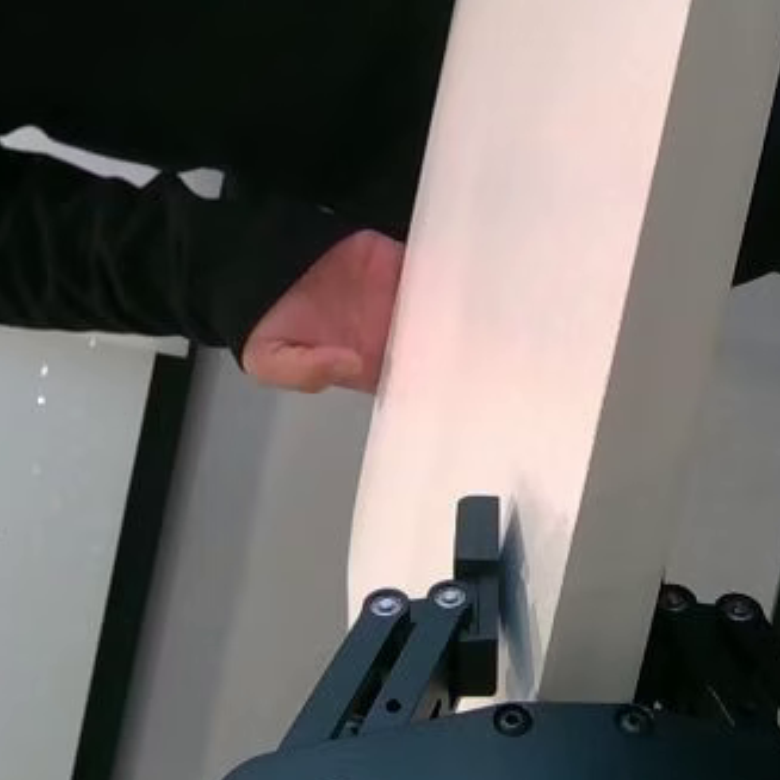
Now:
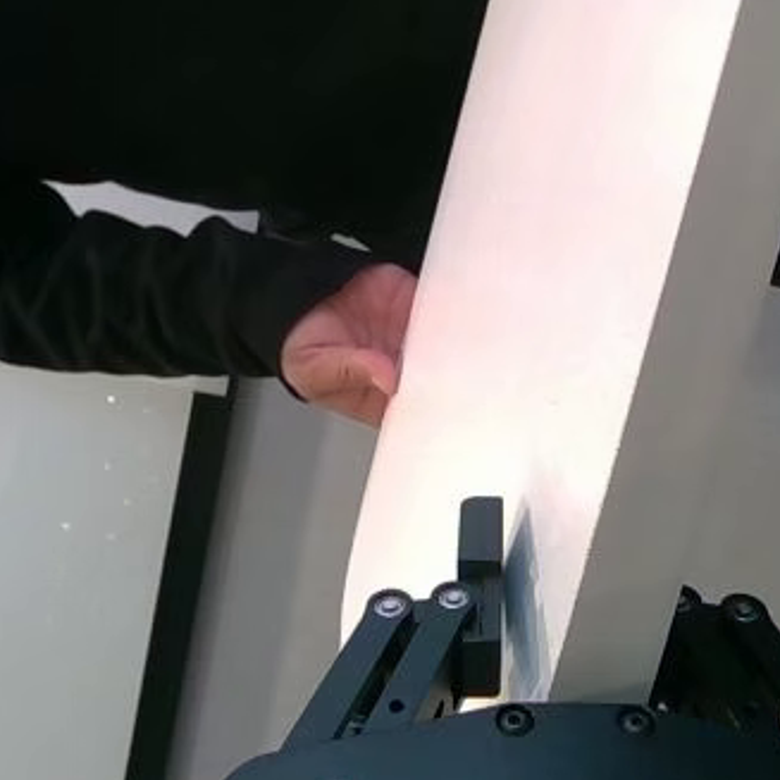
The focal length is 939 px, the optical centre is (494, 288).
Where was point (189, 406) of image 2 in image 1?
[151, 367]
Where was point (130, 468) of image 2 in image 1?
[92, 426]
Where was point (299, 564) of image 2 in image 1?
[253, 518]
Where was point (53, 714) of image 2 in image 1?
[13, 664]
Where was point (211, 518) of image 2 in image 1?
[169, 475]
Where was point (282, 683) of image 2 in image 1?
[236, 632]
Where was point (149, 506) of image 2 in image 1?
[110, 463]
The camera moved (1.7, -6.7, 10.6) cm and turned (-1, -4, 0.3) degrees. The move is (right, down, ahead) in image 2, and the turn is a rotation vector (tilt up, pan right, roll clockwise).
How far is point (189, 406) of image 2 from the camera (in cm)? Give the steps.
Same point in image 1: (151, 367)
Lens distortion: small
Corrected for the turn = (151, 367) rotated by (1, 4, -0.3) degrees = (224, 351)
Parallax in y = 351 - 406 = -55 px
Pixels from centre = 351 - 288 = 63 px
Depth = (focal length × move down - pixels from centre × move ahead) / parallax = (939 × (-6.7) - 63 × 10.6) / (-55) = (-6291.3 - 667.8) / (-55) = -6959.1 / (-55) = 126.5 cm
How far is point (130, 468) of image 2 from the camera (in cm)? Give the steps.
Same point in image 1: (92, 426)
Lens distortion: small
Corrected for the turn = (92, 426) rotated by (1, 4, -0.3) degrees = (169, 408)
Parallax in y = 408 - 468 = -60 px
Pixels from centre = 408 - 288 = 120 px
Depth = (focal length × move down - pixels from centre × move ahead) / parallax = (939 × (-6.7) - 120 × 10.6) / (-60) = (-6291.3 - 1272) / (-60) = -7563.3 / (-60) = 126.1 cm
